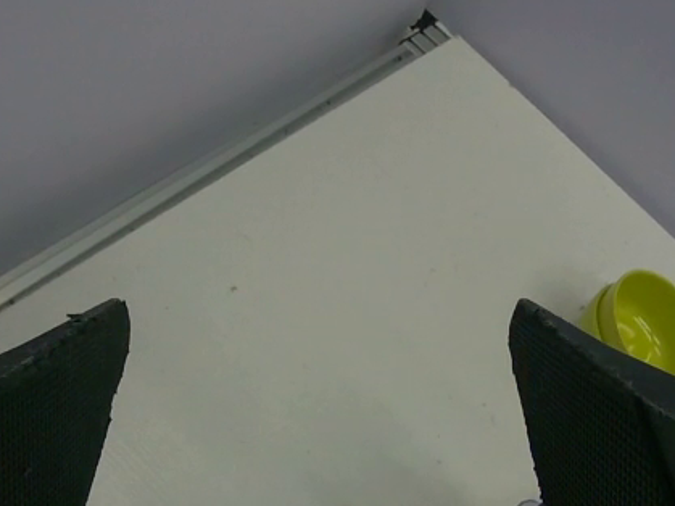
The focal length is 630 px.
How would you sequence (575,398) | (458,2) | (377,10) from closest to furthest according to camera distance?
1. (575,398)
2. (377,10)
3. (458,2)

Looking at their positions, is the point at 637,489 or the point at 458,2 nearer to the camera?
the point at 637,489

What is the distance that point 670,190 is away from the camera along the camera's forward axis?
71.9 centimetres

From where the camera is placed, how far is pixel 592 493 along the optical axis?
0.101 m

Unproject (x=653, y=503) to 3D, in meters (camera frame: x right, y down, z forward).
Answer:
(0.041, 0.033, 0.081)

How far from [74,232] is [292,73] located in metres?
0.259

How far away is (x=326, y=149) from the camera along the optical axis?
0.590m

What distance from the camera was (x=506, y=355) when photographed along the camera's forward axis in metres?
0.546

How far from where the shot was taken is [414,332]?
1.712 feet

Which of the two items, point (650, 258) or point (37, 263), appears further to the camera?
point (650, 258)

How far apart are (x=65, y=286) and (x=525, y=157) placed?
0.496 m

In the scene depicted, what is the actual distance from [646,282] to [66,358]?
0.544m

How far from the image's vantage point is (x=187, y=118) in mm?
518

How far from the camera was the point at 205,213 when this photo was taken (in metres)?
0.504

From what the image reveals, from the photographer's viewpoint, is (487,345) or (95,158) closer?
(95,158)

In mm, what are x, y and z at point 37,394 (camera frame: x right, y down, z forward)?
(-52, 24, 109)

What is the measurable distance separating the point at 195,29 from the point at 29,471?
0.379m

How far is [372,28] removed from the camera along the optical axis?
2.264ft

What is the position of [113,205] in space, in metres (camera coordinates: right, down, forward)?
(-0.186, -0.040, 0.524)

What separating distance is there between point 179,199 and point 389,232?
0.185 meters

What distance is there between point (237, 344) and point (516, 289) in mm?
276

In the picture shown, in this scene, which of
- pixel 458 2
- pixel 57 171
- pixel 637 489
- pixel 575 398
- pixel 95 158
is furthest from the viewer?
pixel 458 2

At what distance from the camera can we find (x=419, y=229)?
0.583 meters
